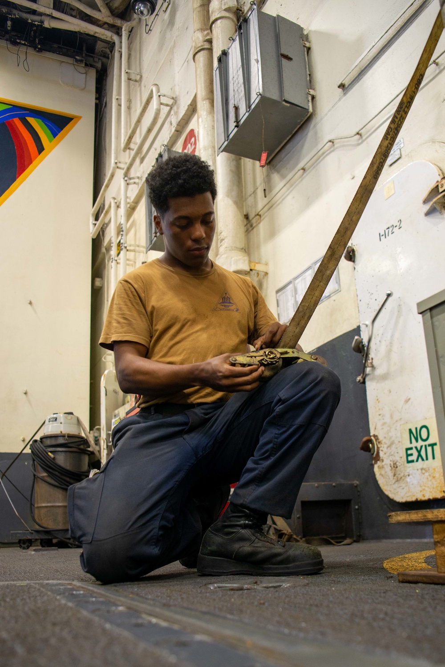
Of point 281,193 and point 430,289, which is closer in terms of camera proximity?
point 430,289

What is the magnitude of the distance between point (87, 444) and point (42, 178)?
11.3ft

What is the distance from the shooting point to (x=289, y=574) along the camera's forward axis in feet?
3.74

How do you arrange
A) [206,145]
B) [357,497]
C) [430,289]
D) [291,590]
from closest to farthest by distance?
[291,590]
[430,289]
[357,497]
[206,145]

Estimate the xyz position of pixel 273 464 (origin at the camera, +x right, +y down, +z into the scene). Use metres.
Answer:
(0.12, 0.30, 1.22)

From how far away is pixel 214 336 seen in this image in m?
1.48

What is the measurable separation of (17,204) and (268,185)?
3603mm

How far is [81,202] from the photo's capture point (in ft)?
20.6

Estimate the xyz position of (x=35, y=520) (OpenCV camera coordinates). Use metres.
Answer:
(-1.39, 1.38, 3.92)

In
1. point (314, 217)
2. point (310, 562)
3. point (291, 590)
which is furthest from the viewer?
point (314, 217)

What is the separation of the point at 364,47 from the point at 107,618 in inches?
108

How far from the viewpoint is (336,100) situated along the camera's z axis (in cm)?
276

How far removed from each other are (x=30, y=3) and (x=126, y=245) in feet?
9.04

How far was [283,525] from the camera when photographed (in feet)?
7.86

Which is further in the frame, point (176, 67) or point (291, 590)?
point (176, 67)

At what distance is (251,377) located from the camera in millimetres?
1231

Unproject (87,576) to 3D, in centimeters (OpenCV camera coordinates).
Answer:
(-36, 64, 140)

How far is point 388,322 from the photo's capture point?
221 centimetres

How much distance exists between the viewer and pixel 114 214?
5.63 m

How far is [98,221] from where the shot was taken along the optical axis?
19.5 feet

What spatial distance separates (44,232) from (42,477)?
3033 mm

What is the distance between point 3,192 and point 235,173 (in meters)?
3.50

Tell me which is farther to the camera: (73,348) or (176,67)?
(73,348)
